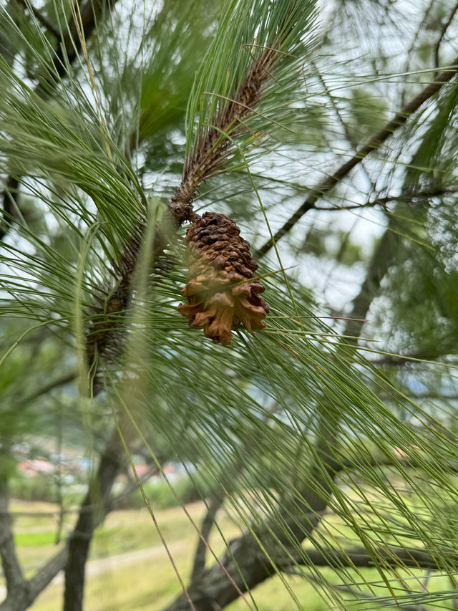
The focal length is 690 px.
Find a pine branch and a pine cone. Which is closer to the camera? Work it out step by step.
Pine branch: at (178, 205), depth ≈ 38.9 cm
Pine cone: at (221, 279), depth ≈ 34.4 cm
Depths: 34.4 < 38.9
Closer: pine cone
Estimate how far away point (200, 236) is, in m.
0.372
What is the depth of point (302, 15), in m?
0.417
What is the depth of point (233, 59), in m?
0.411
